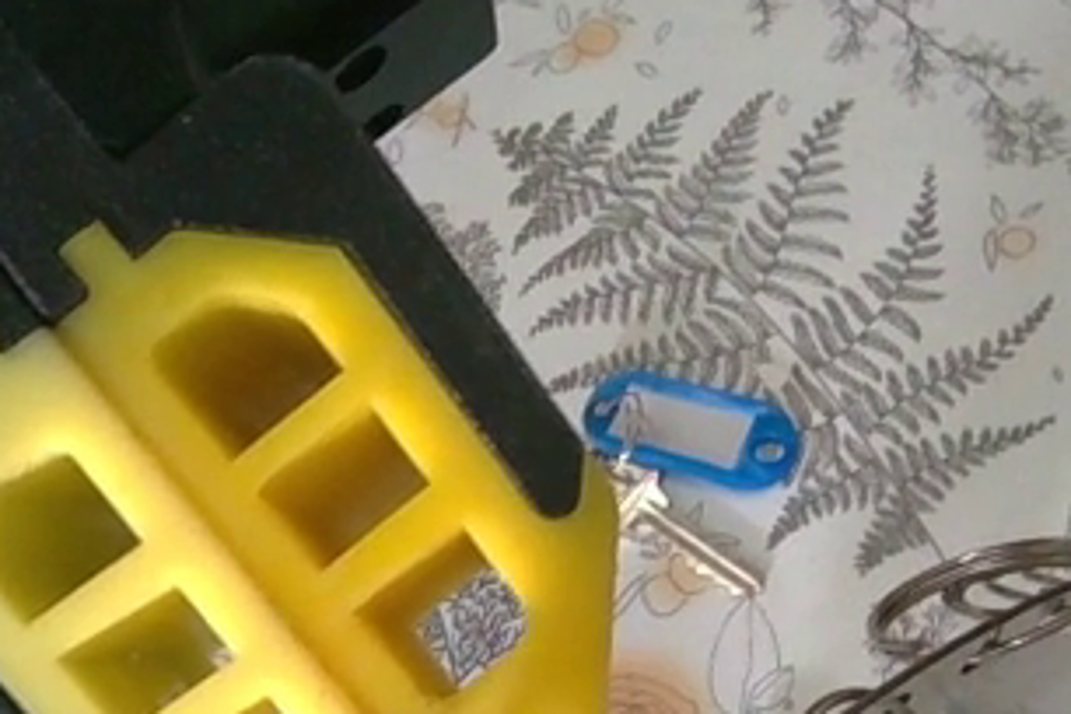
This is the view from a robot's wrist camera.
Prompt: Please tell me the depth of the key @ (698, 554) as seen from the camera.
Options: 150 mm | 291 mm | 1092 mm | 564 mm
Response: 291 mm

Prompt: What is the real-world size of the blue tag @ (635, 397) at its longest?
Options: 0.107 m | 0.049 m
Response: 0.049 m

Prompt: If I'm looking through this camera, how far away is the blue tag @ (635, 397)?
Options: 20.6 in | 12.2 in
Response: 12.2 in

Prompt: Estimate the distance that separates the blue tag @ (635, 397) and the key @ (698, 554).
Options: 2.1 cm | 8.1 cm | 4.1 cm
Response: 4.1 cm

